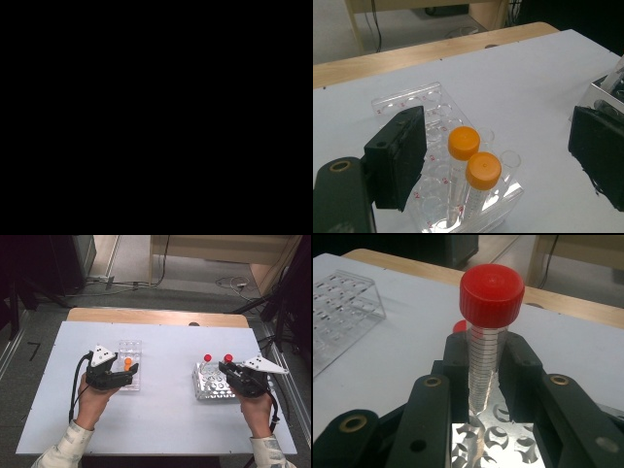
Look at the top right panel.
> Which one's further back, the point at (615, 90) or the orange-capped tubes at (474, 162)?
The point at (615, 90).
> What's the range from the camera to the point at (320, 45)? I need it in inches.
66 inches.
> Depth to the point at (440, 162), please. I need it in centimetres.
18 centimetres.
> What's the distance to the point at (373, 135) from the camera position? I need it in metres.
0.28 metres.
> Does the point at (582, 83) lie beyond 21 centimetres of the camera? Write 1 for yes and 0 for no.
1
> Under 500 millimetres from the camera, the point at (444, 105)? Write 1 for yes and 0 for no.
1
